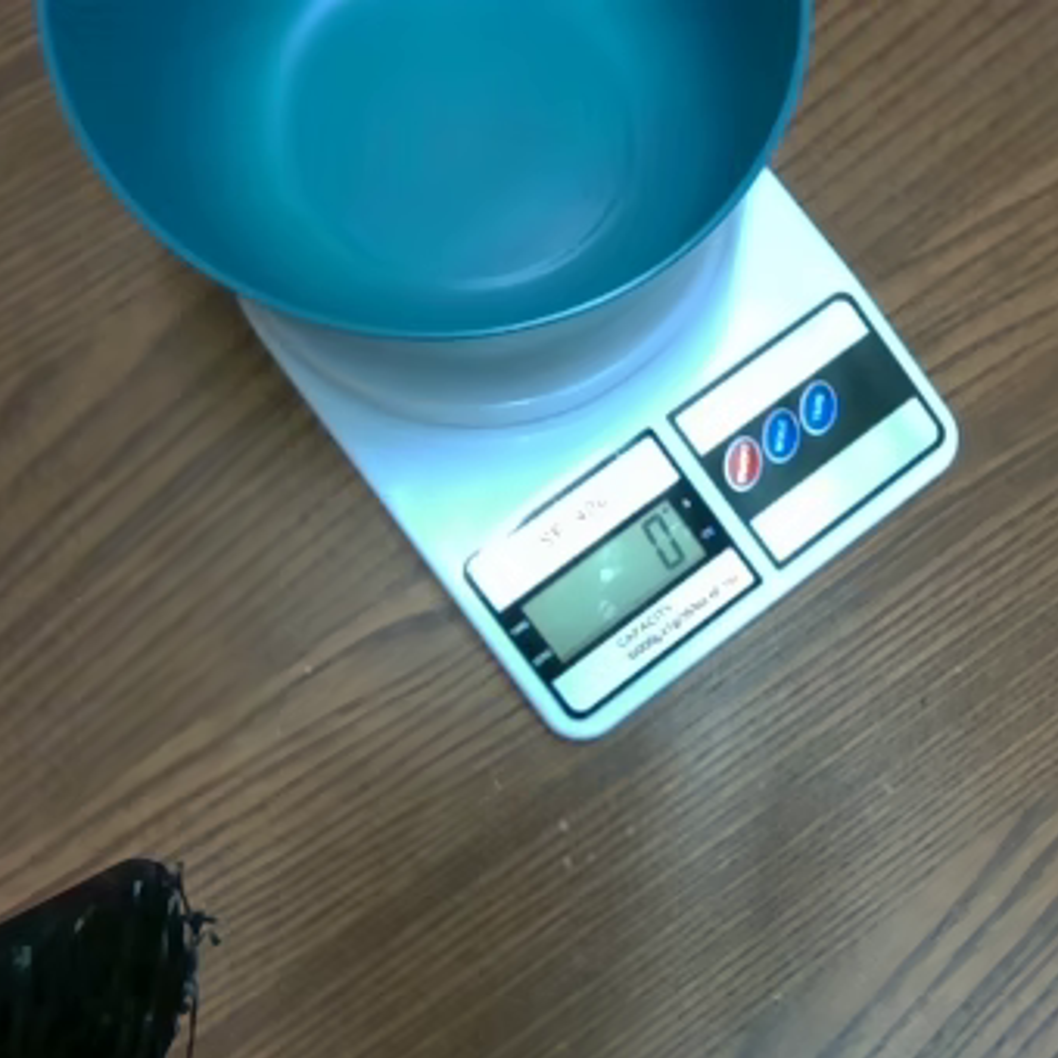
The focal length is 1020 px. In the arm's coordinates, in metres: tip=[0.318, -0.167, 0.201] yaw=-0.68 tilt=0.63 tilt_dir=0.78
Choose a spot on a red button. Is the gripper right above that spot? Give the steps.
Red button: pixel (745, 452)
Where the gripper would land: (617, 790)
Error right in the picture ≈ 0.034 m
Error up in the picture ≈ 0.098 m
Picture right, in the arm's axes = (cos(yaw), sin(yaw)) = (cos(-0.68), sin(-0.68)) = (0.778, -0.629)
Picture up, in the arm's axes = (-sin(yaw), cos(yaw)) = (0.629, 0.778)
Move = error right × picture right + error up × picture up = 0.034 × (0.778, -0.629) + 0.098 × (0.629, 0.778) = (0.088, 0.055) m
Goal = tip + move = (0.318, -0.167) + (0.088, 0.055) = (0.406, -0.112) m
Length of the move = √(0.088² + 0.055²) = 0.104 m
Lined up (within 0.02 m)? 0.104 ≥ 0.02, so no
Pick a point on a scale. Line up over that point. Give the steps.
Scale: pixel (633, 462)
Where the gripper would land: (617, 790)
Error right in the picture ≈ 0.002 m
Error up in the picture ≈ 0.093 m
Picture right, in the arm's axes = (cos(yaw), sin(yaw)) = (cos(-0.68), sin(-0.68)) = (0.778, -0.629)
Picture up, in the arm's axes = (-sin(yaw), cos(yaw)) = (0.629, 0.778)
Move = error right × picture right + error up × picture up = 0.002 × (0.778, -0.629) + 0.093 × (0.629, 0.778) = (0.060, 0.071) m
Goal = tip + move = (0.318, -0.167) + (0.060, 0.071) = (0.378, -0.096) m
Length of the move = √(0.060² + 0.071²) = 0.093 m
Lined up already (within 0.02 m)? 0.093 ≥ 0.02, so no
